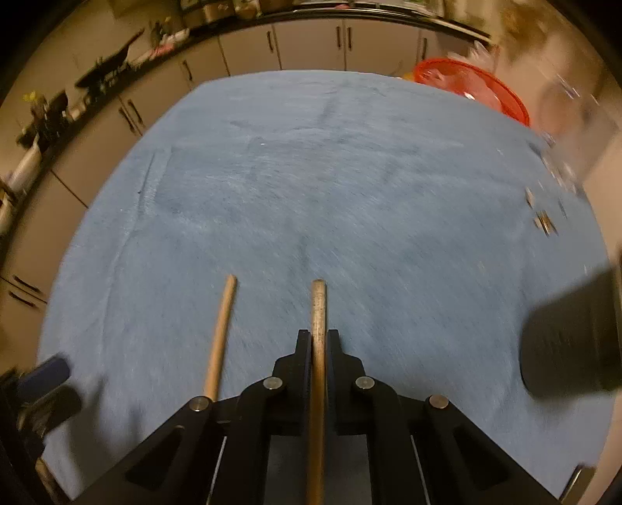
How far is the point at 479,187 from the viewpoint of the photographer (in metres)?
0.162

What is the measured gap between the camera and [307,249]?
14.8 cm

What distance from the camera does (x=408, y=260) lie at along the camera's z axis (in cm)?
14.1

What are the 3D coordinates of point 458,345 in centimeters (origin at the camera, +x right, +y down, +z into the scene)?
(8.5, 4.2, 11.8)

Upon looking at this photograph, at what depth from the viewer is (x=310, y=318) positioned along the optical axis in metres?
0.131

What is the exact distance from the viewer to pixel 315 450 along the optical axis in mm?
100

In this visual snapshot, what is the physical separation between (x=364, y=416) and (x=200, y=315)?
0.372 ft

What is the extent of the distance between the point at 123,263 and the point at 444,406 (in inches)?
9.18

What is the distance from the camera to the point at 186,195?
179 mm

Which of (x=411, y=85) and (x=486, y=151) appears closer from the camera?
(x=486, y=151)

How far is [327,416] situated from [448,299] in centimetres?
9.7

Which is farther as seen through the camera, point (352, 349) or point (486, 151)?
point (486, 151)

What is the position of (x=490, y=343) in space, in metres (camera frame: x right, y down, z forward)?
(0.110, 0.043, 0.115)

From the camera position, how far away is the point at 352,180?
0.169 metres

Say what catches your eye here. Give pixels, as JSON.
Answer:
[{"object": "black holder", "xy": [571, 342]}]

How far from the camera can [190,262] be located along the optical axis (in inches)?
5.95

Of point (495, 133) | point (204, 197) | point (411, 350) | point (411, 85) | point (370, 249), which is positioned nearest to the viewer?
point (411, 350)

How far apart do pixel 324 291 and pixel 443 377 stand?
0.086 metres
